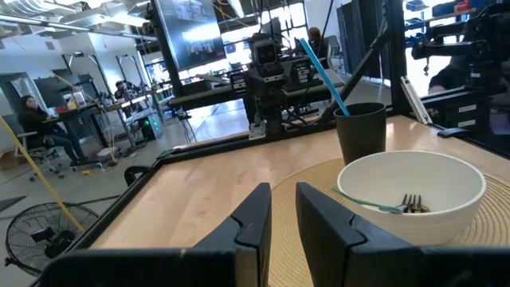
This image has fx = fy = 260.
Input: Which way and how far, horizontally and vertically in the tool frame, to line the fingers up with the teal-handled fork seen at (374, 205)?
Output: Right 11.8 centimeters; down 10.1 centimeters.
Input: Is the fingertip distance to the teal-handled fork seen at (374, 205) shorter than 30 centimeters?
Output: Yes.
